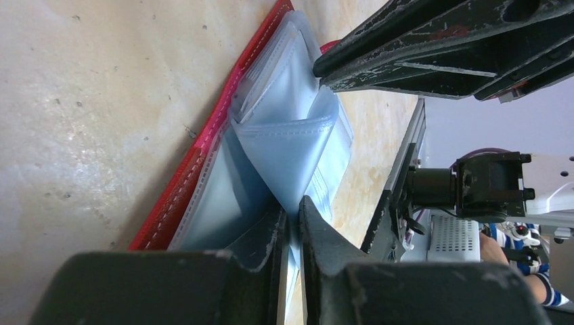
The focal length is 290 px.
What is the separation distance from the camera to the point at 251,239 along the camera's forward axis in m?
0.09

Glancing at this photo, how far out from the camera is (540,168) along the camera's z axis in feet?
1.12

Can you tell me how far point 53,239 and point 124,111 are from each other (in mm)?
37

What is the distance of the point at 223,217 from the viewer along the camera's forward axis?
0.11 m

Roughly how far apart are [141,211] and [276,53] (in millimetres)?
86

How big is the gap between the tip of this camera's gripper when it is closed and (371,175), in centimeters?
18.3

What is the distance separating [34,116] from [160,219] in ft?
0.14

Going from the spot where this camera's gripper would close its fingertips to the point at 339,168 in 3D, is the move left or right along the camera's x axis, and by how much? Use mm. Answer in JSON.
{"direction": "right", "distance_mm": 29}

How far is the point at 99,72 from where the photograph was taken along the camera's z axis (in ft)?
0.25

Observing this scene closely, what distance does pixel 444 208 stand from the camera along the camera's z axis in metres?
0.42

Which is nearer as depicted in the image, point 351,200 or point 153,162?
point 153,162

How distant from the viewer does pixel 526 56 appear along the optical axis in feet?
0.39

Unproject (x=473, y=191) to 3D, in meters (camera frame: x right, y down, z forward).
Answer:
(0.234, 0.038, 0.374)

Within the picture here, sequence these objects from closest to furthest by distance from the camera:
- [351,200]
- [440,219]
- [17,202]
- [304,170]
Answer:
[17,202]
[304,170]
[351,200]
[440,219]

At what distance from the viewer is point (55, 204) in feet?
0.23

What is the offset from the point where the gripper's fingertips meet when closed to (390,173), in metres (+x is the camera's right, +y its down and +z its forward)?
(0.135, -0.004, 0.247)

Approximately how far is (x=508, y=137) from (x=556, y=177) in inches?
14.47

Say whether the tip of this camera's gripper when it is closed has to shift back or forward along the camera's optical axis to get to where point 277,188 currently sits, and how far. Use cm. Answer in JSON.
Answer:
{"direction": "back", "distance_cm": 3.6}

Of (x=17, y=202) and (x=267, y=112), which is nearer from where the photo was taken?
(x=17, y=202)

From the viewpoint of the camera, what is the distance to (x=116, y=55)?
0.08m

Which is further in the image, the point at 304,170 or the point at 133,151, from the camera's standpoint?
the point at 304,170

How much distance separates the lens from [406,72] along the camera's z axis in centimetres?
14.2

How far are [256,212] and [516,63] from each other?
127 mm

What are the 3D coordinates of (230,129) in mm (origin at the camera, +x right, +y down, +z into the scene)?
(-23, -13, 112)

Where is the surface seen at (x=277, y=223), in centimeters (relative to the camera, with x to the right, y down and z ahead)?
(-0.5, 2.1, 10.1)

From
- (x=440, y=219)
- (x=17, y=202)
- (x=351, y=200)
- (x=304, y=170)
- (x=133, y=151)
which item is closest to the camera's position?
(x=17, y=202)

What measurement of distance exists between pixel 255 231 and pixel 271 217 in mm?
16
